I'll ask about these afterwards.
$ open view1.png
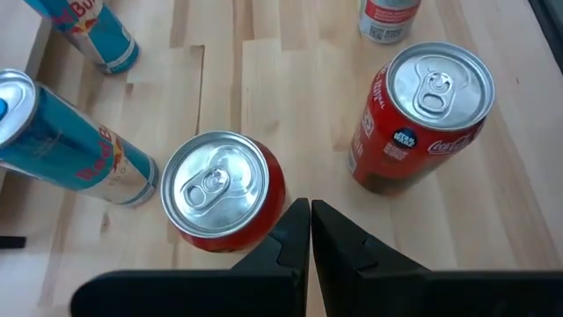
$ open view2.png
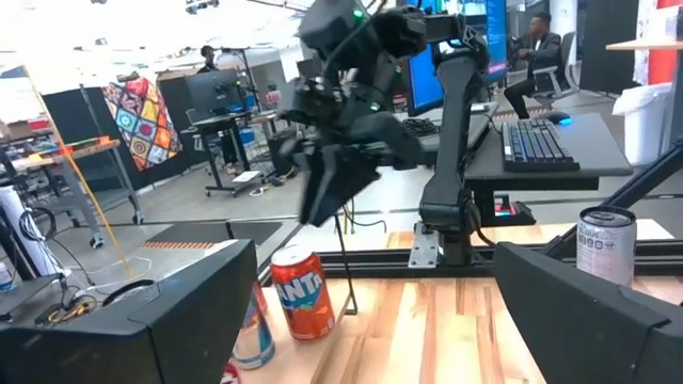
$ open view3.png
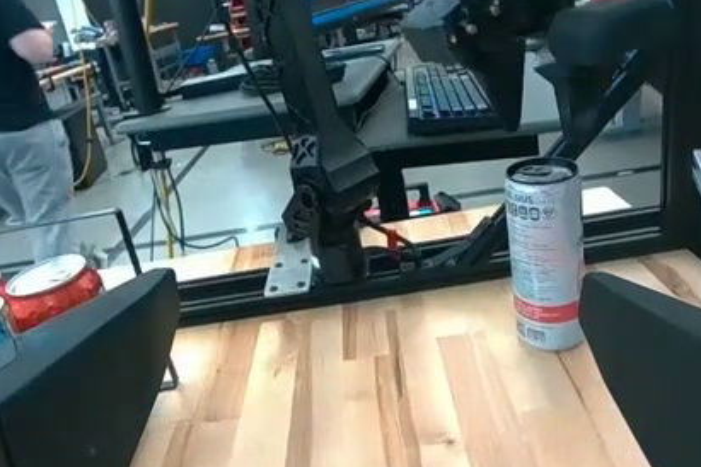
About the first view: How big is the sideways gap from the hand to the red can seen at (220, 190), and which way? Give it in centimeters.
left: 4.1
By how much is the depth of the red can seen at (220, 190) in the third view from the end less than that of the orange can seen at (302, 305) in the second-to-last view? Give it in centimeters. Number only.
31.0
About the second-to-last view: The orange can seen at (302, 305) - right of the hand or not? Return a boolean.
False
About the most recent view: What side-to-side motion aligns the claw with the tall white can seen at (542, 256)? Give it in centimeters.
right: 15.5
